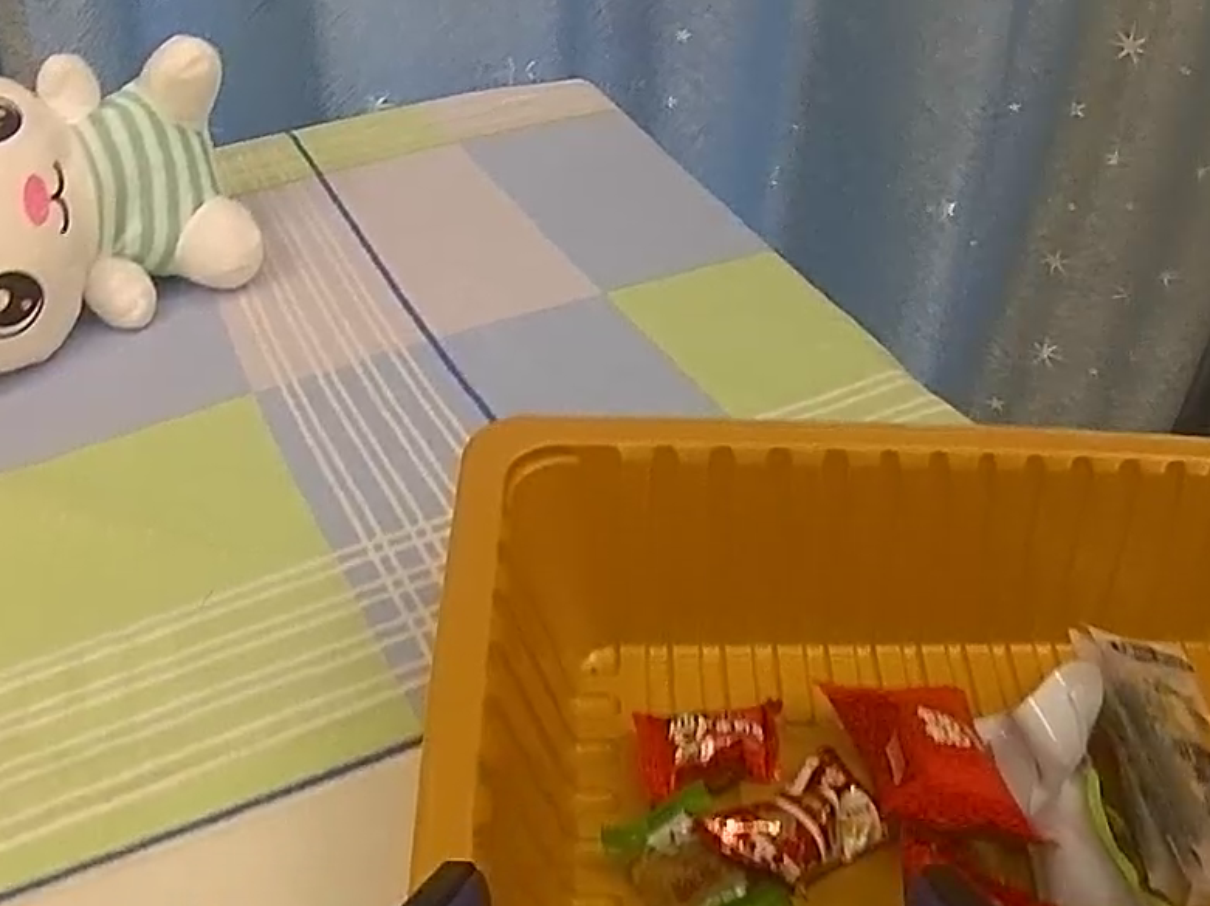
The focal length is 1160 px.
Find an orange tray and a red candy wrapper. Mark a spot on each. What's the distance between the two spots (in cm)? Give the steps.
Orange tray: at (623, 566), depth ≈ 32.9 cm
Red candy wrapper: at (718, 747), depth ≈ 30.0 cm
Gap across the image ≈ 5.5 cm
Depth gap = 32.9 − 30.0 = 2.9 cm
Straight-line distance = √(gap across the image² + depth gap²) = √(5.5² + 2.9²) = 6.2 cm
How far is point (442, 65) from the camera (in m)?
0.629
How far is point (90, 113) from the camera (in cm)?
39.9
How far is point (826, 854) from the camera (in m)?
0.285
